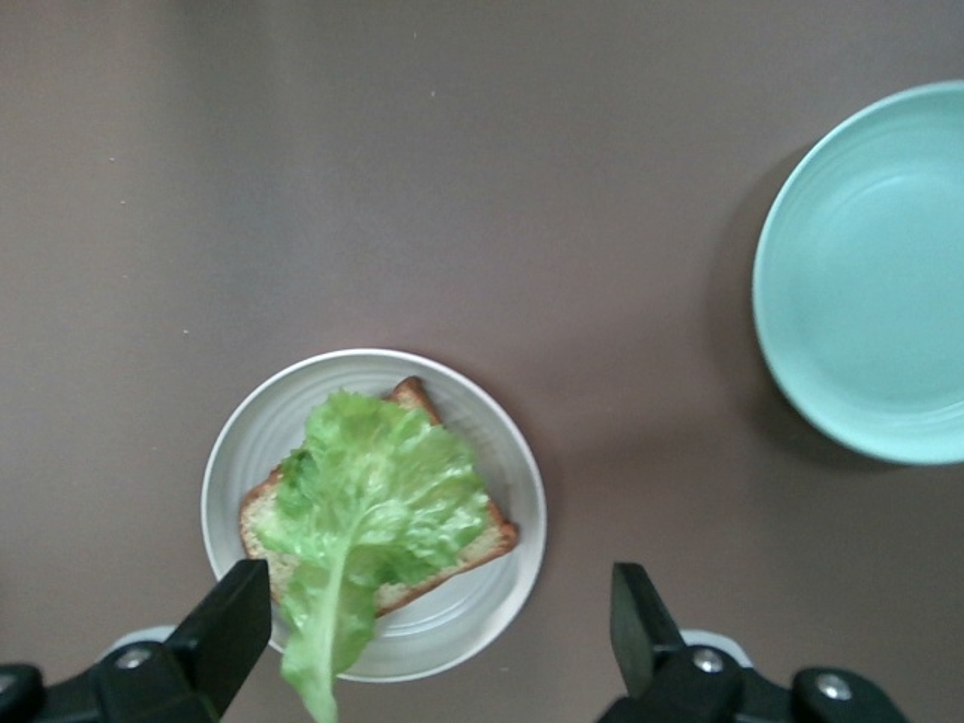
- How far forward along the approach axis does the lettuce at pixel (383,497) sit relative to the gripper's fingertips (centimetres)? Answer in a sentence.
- Along the tool axis, the lettuce at pixel (383,497) sits beyond the tool tip by 14.7 cm.
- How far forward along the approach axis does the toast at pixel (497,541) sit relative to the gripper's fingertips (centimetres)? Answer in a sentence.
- Along the tool axis, the toast at pixel (497,541) sits beyond the tool tip by 16.5 cm.
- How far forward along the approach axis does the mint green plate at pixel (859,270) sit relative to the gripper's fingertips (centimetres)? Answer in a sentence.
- Along the tool axis, the mint green plate at pixel (859,270) sits beyond the tool tip by 17.2 cm.
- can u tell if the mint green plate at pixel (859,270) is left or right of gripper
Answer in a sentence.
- The lateral correction needed for the mint green plate at pixel (859,270) is to the right.
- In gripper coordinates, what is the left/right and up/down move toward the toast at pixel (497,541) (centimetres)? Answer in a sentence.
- The in-plane displacement from the gripper axis to the toast at pixel (497,541) amounts to 1.9 cm to the right and 6.2 cm down.
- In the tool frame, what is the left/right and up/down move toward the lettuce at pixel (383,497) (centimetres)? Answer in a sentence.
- To line the gripper up with the lettuce at pixel (383,497) in its own frame, it should move 4.3 cm to the left and 2.9 cm down.
